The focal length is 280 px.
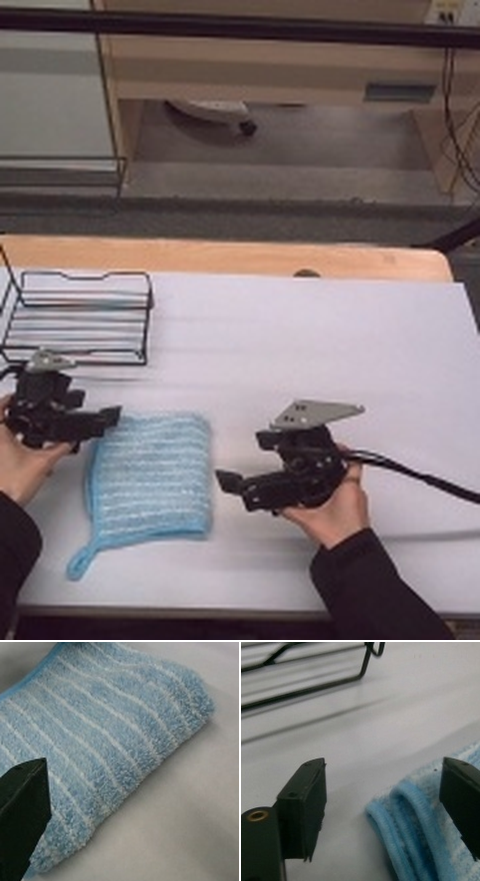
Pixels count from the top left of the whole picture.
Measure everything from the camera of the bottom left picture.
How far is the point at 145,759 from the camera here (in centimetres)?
16.5

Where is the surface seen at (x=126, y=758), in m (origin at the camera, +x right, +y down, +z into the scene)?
(0.004, -0.002, 0.164)

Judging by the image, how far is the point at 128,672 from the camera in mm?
191

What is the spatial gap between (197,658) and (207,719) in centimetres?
6.6

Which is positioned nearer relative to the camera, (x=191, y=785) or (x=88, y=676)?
(x=191, y=785)

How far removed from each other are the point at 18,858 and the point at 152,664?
149 millimetres

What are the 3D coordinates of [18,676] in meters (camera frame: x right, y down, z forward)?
(-0.099, -0.084, 0.280)

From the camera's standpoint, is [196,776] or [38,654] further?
[38,654]

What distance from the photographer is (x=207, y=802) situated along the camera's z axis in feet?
0.51

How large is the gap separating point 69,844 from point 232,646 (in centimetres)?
19.2

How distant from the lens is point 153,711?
169 mm

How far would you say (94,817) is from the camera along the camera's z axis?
15.9 centimetres

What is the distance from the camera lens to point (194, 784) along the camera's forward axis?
0.16 meters

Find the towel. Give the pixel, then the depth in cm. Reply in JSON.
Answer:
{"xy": [95, 710], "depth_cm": 18.7}

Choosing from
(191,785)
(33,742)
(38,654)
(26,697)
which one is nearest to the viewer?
(191,785)

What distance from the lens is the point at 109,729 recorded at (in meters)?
0.17

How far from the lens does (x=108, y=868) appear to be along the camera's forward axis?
151mm

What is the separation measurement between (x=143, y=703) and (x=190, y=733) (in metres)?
0.03
